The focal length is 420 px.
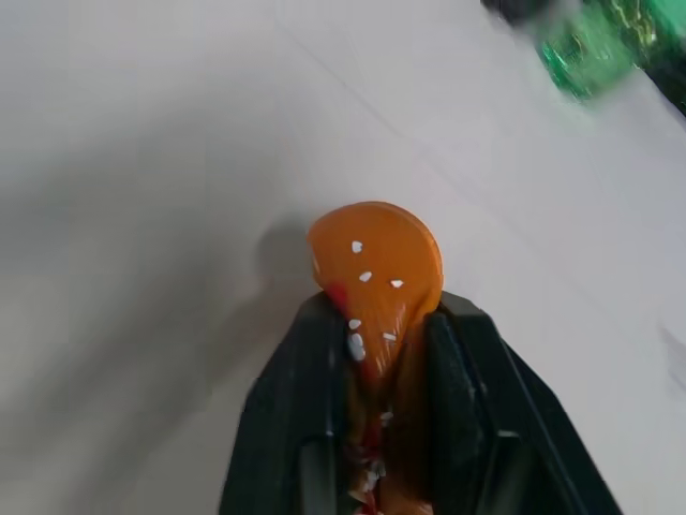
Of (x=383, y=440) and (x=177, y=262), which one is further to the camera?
(x=177, y=262)

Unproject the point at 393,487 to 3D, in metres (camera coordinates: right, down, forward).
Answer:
(0.010, 0.040, 0.073)

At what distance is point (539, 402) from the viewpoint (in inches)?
2.47

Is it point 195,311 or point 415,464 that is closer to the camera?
point 415,464

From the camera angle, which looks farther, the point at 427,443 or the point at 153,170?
the point at 153,170

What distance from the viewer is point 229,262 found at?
115 mm

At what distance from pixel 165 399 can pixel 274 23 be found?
0.495 ft

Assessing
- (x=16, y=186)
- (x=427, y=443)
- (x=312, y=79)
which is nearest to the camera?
(x=427, y=443)

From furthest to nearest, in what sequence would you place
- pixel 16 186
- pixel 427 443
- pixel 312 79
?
pixel 312 79 → pixel 16 186 → pixel 427 443

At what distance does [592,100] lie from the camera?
0.32m

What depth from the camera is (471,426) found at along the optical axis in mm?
60

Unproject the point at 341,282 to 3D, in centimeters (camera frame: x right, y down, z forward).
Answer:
(0.1, 0.4, 8.0)

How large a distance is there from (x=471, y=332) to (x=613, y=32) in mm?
291

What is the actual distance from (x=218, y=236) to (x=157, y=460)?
0.06 meters

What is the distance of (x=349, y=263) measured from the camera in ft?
0.27

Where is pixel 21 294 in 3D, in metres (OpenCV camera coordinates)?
(-0.068, 0.008, 0.089)

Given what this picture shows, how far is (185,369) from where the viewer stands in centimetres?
9.8

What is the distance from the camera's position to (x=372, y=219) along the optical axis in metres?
0.09

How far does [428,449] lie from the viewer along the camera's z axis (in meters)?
0.07

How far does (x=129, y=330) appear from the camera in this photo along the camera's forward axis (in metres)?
0.10

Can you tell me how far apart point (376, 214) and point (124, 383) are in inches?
2.58

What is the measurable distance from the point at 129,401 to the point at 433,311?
2.64 inches
